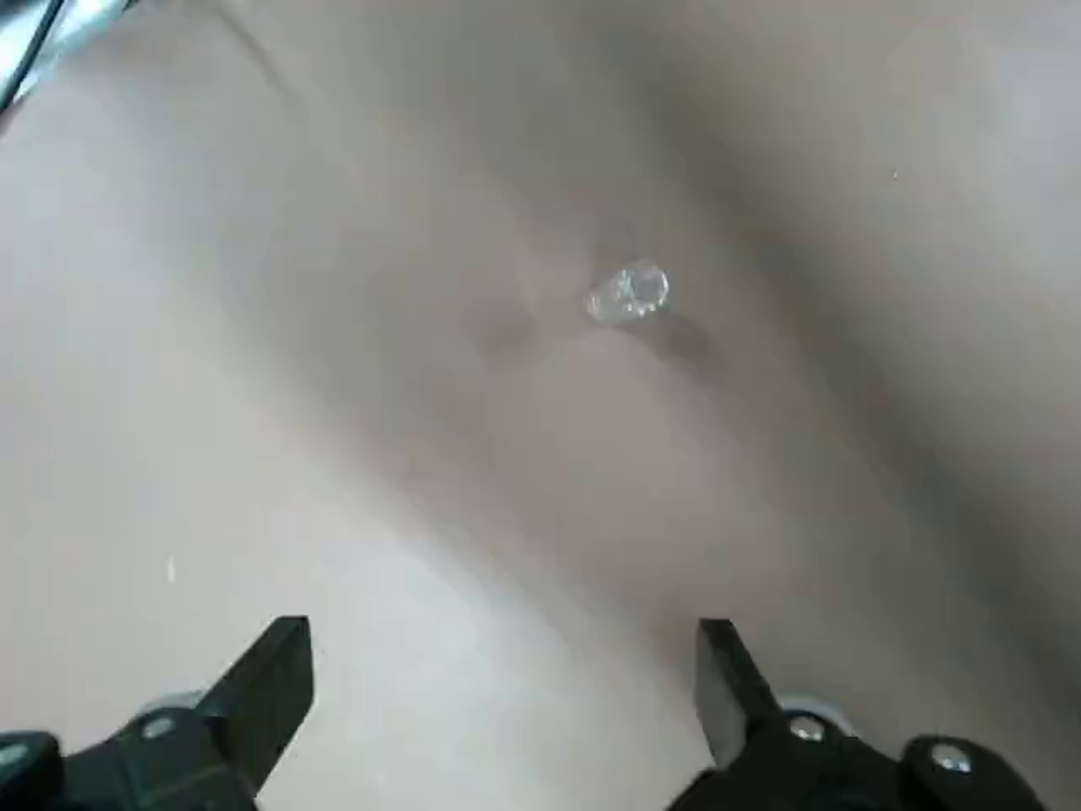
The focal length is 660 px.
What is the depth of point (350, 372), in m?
0.384
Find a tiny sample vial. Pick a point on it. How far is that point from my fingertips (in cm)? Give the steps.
Where the fingertips would meet: pixel (508, 627), depth ≈ 15.6 cm
Tiny sample vial: pixel (629, 293), depth ≈ 40.3 cm
Ahead = object depth - fingertip depth = 40.3 - 15.6 = 24.7 cm
Right of the fingertips ≈ 6.1 cm
Down from the fingertips ≈ -12.5 cm
Distance = √(ahead² + right² + down²) = √(24.7² + 6.1² + (-12.5)²) = 28.3 cm
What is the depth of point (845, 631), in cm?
44.0
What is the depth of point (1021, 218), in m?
0.437
